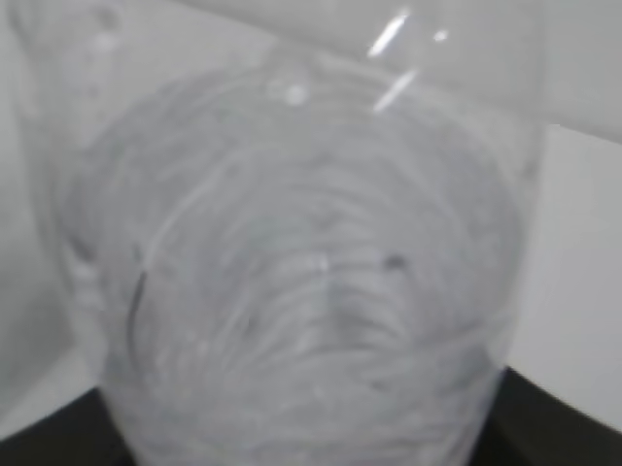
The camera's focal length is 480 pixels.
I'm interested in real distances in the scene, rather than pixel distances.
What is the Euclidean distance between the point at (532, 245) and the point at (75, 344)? Roughly 31.2 cm.
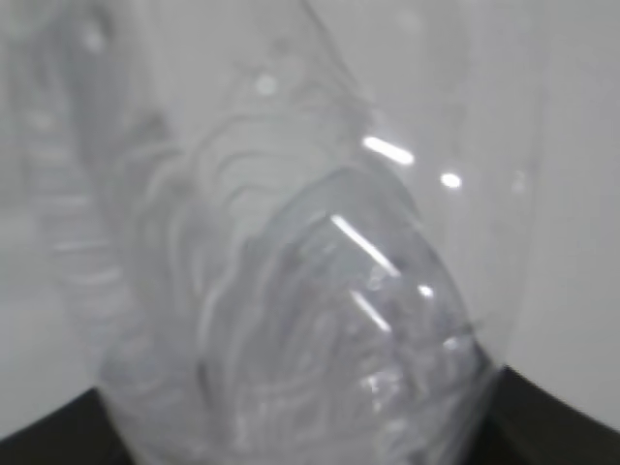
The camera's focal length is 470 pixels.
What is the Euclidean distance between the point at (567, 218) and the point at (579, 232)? Roughly 1.5 cm.
